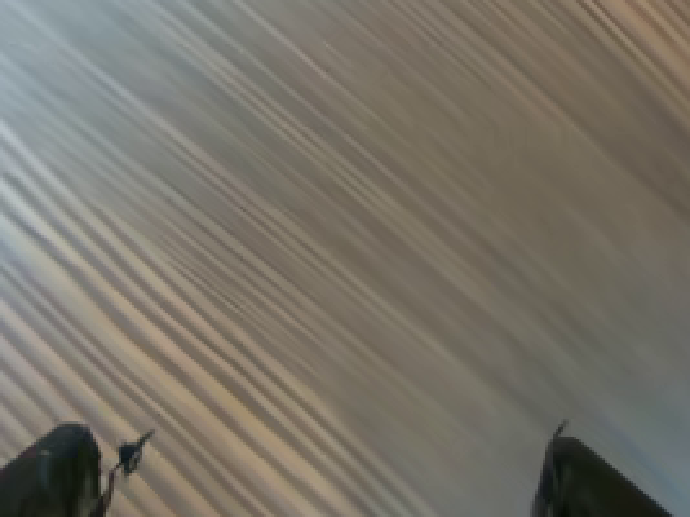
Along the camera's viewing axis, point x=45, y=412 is 233 millimeters out.
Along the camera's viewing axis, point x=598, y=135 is 211 millimeters out.
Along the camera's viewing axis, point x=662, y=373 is 228 millimeters out.
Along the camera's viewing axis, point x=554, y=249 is 219 millimeters out.
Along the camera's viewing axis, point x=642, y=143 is 211 millimeters out.
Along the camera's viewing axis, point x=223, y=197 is 217 millimeters out.
